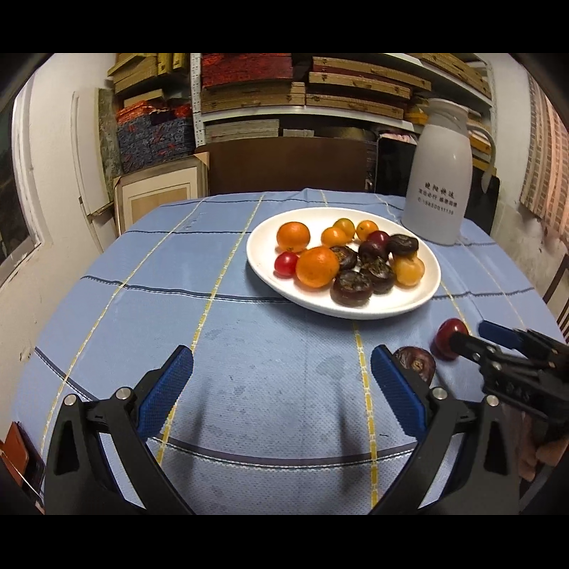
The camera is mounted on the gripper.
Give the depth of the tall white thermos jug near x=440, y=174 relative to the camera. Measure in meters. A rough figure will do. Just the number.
0.28

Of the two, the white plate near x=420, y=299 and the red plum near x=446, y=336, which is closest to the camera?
red plum

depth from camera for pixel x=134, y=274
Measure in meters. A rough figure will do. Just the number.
0.29

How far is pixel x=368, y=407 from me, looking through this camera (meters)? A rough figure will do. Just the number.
0.14

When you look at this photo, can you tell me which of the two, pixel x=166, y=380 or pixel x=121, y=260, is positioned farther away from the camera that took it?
pixel x=121, y=260

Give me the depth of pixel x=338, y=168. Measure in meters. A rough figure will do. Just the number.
0.99

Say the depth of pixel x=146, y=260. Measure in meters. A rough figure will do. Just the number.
0.31

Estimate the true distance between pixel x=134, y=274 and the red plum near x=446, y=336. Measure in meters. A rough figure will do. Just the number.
0.41

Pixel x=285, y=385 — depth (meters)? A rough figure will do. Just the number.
0.17

